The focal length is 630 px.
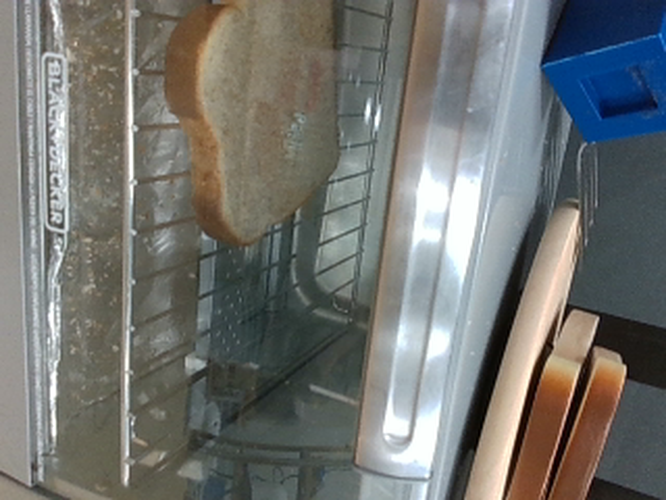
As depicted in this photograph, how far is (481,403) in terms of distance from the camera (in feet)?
0.851

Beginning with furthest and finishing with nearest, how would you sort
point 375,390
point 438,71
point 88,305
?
point 88,305 > point 375,390 > point 438,71

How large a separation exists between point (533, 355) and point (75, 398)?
0.188 metres

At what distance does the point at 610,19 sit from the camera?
21.3cm

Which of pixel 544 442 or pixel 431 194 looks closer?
pixel 431 194

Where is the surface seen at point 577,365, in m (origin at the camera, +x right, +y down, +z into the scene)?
(0.092, 0.046, 0.251)

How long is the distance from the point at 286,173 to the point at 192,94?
72 mm

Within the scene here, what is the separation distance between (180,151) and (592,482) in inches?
10.71

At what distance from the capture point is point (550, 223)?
10.83 inches

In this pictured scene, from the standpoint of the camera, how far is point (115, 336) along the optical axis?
0.866 ft

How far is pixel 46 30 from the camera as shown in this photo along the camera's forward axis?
22.4 cm

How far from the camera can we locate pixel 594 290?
50.7cm

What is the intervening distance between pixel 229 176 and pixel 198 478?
0.131 metres

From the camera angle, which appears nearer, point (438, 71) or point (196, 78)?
point (438, 71)

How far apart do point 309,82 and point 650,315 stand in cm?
35.1

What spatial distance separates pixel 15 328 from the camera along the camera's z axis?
254 millimetres

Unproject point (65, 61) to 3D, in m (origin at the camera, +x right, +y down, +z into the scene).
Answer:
(-0.100, -0.067, 0.231)

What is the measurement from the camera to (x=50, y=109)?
232 millimetres

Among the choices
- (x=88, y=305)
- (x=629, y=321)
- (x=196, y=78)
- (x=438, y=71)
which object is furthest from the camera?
(x=629, y=321)

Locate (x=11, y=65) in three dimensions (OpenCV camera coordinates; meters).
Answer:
(-0.116, -0.063, 0.224)

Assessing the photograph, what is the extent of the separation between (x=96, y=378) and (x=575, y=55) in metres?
0.223

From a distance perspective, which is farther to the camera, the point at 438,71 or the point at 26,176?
the point at 26,176

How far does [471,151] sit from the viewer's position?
0.464 ft
